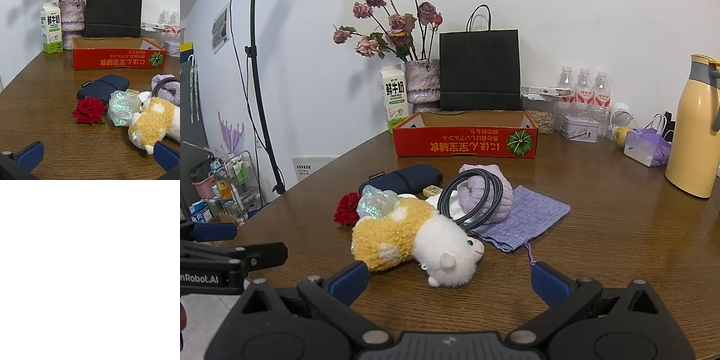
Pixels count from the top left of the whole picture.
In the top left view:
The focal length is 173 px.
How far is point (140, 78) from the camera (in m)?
0.503
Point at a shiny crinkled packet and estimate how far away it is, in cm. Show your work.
Pixel: (123, 108)
Edges: (120, 126), (127, 93)
Size in pixels = sqrt((127 - 120)**2 + (126 - 93)**2) = 34 px
Real size ~ 5.7 cm
Distance from the camera = focal length * real size / size in pixels = 173 * 5.7 / 34 = 29.0 cm
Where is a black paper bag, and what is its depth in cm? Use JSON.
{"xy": [114, 11], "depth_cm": 69.6}
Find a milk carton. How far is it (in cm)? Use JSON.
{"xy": [51, 29], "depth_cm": 68.9}
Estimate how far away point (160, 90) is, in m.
0.359
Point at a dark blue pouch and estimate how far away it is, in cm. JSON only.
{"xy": [103, 88], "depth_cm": 37.9}
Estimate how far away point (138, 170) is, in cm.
22.5
